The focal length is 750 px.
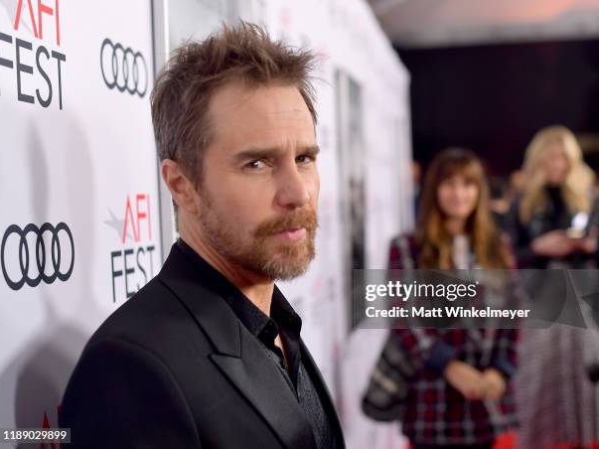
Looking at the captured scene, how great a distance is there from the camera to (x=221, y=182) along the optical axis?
0.95 m

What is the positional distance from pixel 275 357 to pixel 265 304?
0.28 ft

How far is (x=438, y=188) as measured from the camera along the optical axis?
7.86ft

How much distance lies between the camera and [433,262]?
7.40ft

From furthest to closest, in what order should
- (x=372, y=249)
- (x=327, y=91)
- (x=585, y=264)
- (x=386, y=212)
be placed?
1. (x=386, y=212)
2. (x=372, y=249)
3. (x=585, y=264)
4. (x=327, y=91)

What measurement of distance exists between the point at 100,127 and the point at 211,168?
265mm

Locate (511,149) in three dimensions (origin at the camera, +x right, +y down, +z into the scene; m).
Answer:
(1.83, -0.65, 6.49)

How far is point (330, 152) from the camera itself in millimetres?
2586

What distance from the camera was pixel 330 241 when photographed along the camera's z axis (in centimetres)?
264

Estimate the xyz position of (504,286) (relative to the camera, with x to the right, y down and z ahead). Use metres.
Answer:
(0.58, 0.18, 2.13)

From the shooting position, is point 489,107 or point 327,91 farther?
point 489,107

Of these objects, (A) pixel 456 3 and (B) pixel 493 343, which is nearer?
(B) pixel 493 343

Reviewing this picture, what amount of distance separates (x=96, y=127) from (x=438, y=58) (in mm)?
5933

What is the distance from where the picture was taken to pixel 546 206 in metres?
3.32

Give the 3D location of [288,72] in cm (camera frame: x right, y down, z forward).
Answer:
(-1, -20, 99)

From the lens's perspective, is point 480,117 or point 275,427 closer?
point 275,427

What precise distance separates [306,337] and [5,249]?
140cm

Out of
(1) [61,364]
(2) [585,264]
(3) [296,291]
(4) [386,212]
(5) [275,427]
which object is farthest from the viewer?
(4) [386,212]

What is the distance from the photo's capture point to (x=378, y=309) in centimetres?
189

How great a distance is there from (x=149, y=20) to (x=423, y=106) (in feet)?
18.4

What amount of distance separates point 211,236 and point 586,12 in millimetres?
6311

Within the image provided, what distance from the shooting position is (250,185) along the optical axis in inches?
37.3

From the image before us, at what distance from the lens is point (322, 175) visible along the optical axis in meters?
2.45
